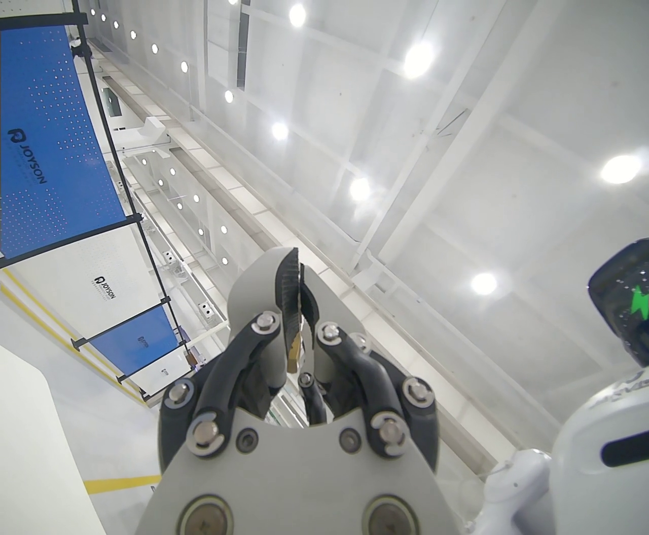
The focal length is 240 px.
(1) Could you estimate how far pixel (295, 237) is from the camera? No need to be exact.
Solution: 537 cm.
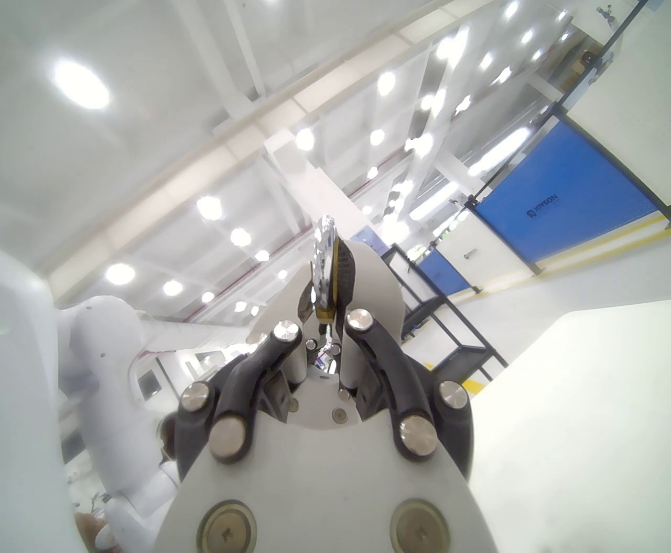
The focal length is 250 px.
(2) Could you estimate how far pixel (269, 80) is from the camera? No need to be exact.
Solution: 374 cm.
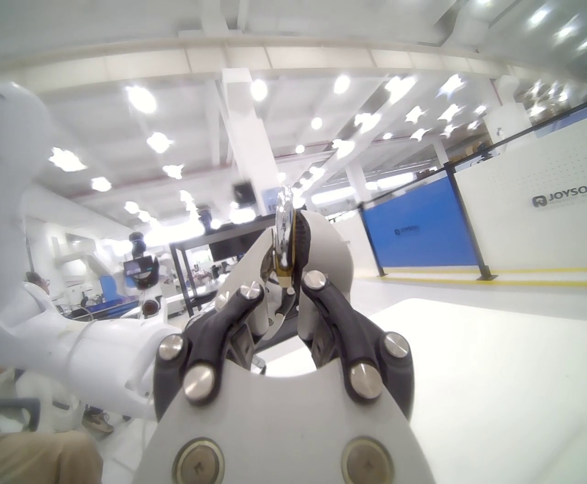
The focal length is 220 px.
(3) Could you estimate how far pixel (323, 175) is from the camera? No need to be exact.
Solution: 620 cm.
